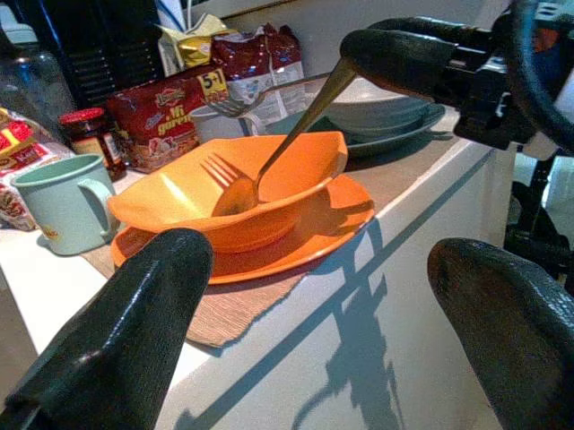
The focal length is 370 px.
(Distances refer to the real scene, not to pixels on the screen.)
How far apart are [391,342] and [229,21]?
68.5 cm

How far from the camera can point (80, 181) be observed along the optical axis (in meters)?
0.331

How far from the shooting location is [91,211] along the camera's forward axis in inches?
13.45

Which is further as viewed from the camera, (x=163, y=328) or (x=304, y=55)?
(x=304, y=55)

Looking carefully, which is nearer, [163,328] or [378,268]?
[163,328]

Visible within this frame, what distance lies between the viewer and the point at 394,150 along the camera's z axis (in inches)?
17.09

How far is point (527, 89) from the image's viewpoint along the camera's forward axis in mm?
88

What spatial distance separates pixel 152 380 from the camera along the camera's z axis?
0.070 metres

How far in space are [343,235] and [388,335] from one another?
8.09 inches

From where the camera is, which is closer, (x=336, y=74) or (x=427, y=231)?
(x=336, y=74)

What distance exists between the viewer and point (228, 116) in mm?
472

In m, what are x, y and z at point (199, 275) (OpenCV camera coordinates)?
(-0.023, 0.015, 0.093)

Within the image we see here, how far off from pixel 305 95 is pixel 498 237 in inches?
17.32

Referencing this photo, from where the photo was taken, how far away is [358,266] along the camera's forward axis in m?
0.306

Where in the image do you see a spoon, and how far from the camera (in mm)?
[235, 192], 360 mm

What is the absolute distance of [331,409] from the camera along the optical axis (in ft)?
1.224

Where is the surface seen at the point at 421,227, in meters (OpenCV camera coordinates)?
(0.145, 0.012, 0.405)

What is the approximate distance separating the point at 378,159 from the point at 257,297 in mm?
245
